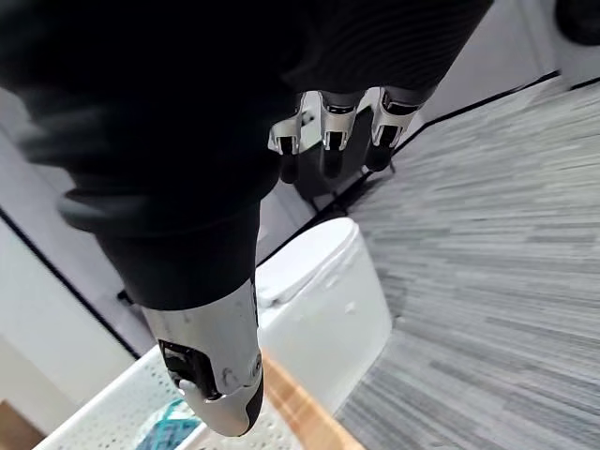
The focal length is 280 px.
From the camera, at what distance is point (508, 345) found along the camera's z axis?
0.759 metres

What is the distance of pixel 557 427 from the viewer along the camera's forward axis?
549 mm

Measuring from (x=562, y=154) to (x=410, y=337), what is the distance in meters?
1.249

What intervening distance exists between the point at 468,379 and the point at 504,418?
12.7cm

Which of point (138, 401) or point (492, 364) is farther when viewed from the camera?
point (492, 364)

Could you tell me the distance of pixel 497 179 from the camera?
1.526m

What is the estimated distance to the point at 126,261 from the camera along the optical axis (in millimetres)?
63

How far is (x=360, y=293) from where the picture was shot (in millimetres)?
949

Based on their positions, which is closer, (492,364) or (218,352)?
(218,352)

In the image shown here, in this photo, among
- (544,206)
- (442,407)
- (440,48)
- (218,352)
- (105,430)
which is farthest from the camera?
(544,206)

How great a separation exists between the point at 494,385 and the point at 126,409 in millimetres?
806

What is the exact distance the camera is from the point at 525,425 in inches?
23.13

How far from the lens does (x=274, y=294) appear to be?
814mm

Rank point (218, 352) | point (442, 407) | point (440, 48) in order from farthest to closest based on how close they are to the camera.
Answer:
point (442, 407) → point (218, 352) → point (440, 48)

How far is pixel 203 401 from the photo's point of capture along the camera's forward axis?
0.087 m

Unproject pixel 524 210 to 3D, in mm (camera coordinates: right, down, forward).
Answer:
(979, -104, 1187)

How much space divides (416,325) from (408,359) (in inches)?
5.60

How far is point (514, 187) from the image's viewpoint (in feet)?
4.535

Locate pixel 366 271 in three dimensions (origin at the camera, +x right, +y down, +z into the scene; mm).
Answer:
(253, 126, 973)

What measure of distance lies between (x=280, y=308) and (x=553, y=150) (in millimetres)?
1655

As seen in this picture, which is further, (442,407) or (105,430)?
(442,407)

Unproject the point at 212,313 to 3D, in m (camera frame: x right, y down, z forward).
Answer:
(-0.021, 0.021, 0.073)

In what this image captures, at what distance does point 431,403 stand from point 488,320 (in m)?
0.314
